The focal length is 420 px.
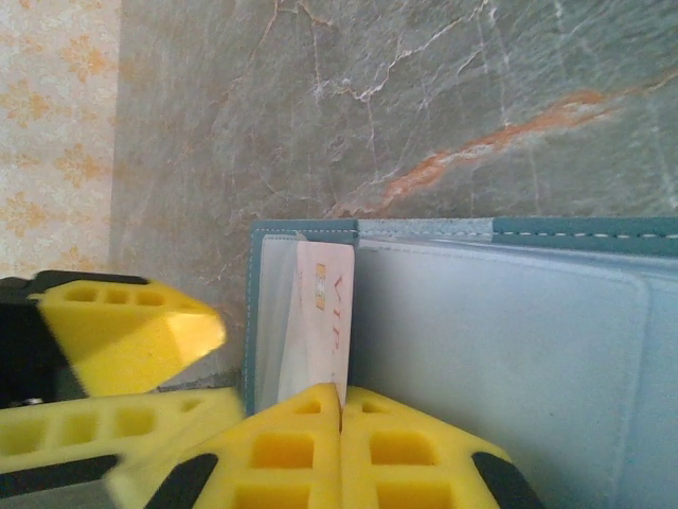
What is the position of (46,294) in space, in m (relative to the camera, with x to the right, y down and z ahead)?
(-0.106, 0.015, 0.146)

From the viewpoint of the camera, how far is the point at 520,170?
7.6cm

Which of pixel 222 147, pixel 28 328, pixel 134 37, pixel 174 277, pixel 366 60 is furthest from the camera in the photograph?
pixel 134 37

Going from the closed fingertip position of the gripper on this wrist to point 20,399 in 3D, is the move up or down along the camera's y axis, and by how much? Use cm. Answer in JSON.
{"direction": "down", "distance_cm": 1.9}

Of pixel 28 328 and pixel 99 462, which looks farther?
pixel 28 328

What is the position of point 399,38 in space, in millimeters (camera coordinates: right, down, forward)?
(14, -53, 103)

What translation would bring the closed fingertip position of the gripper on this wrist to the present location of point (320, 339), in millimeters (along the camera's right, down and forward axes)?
(-6, -14, 4)

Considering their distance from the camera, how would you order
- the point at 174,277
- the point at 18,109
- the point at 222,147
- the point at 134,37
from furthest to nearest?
the point at 18,109, the point at 134,37, the point at 174,277, the point at 222,147

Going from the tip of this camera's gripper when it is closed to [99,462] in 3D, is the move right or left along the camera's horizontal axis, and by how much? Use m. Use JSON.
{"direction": "left", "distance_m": 0.054}

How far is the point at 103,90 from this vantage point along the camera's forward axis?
0.562 meters

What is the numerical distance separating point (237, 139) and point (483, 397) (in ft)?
0.510

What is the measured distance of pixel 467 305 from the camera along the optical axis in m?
0.077

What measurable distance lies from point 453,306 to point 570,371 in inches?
0.91

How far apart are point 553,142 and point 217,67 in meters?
0.189

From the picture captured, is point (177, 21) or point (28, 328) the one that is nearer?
point (28, 328)

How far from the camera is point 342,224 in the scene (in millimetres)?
118

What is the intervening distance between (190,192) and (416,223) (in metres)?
0.189

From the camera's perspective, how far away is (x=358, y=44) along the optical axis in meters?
0.117

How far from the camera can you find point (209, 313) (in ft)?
0.530

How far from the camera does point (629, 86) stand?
0.062m

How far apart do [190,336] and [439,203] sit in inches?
4.54

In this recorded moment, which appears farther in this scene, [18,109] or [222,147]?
[18,109]

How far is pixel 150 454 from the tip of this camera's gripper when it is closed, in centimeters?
4.7

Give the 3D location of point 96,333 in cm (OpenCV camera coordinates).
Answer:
(-8.9, 3.0, 14.9)

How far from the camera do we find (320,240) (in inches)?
4.70

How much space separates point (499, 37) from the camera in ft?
0.264

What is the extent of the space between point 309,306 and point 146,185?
0.299 metres
